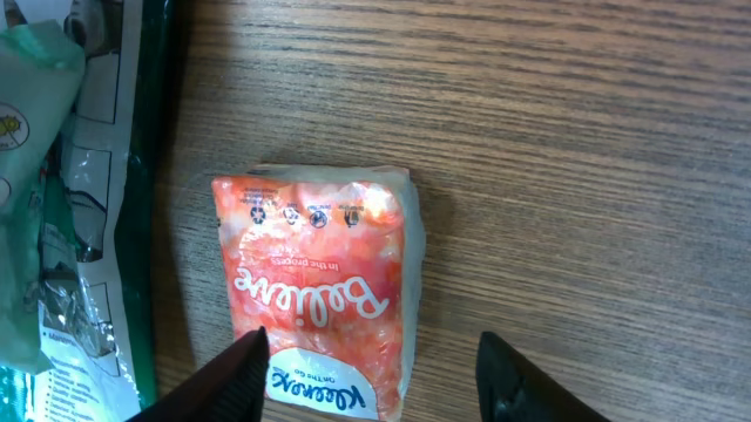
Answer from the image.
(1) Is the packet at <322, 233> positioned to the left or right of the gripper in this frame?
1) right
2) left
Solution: 2) left
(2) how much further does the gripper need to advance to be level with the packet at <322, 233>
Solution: 0.5 in
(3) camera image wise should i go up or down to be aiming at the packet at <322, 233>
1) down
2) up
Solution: 2) up
